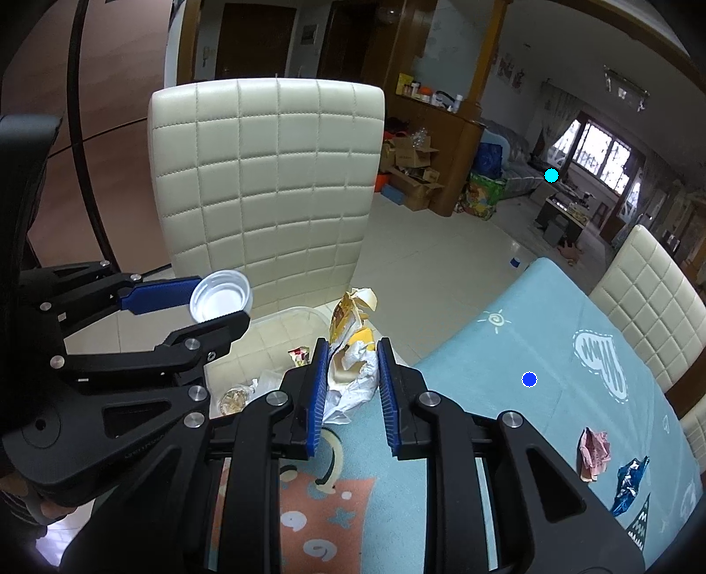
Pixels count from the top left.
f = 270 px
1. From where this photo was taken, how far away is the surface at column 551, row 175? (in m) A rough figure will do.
around 3.9 metres
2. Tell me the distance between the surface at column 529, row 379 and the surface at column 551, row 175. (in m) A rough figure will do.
around 5.7 metres
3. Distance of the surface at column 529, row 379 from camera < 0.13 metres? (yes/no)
no
